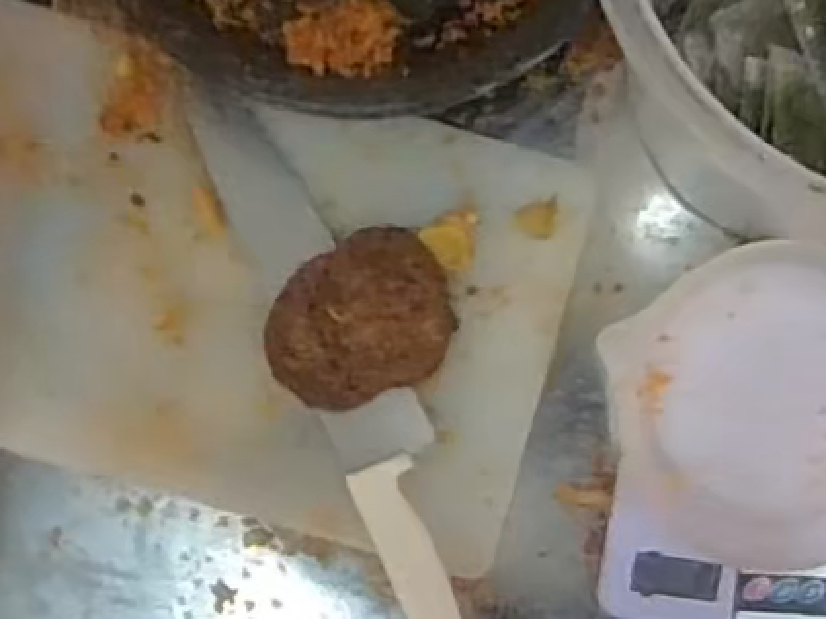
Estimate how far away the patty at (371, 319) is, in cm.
57.9
